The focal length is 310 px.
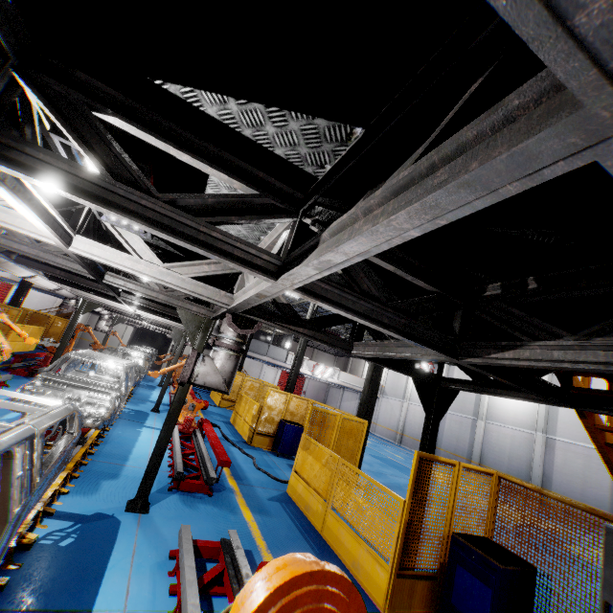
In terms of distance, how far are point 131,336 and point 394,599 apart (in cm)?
3088

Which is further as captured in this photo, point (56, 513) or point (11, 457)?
point (56, 513)

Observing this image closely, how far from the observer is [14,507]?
207 centimetres

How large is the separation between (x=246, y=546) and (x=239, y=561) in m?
1.28

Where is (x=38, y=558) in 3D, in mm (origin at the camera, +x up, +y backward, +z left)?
(-2908, -3531, 3084)

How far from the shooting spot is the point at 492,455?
21.3 metres

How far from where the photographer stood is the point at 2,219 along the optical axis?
3.29 meters

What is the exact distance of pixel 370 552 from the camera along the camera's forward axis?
5.02m

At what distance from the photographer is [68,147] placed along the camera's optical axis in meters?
2.29

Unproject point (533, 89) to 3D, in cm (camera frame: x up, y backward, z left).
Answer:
(53, -75, -56)

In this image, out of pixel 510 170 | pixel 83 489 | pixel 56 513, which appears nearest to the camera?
pixel 510 170

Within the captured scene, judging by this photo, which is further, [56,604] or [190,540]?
[190,540]

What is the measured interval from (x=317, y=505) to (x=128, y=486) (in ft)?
12.6

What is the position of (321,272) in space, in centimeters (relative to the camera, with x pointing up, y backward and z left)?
(21, -187, -9)

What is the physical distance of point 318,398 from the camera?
43438 mm

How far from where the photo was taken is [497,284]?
301 cm

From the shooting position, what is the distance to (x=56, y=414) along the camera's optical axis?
285 cm

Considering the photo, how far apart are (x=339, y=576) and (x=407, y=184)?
1276 millimetres

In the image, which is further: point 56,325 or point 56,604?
point 56,325

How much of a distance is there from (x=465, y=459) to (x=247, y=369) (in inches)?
1024

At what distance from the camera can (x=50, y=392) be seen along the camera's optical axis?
6789mm

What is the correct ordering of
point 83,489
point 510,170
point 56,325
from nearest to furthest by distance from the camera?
point 510,170
point 83,489
point 56,325

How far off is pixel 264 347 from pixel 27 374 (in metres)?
18.7
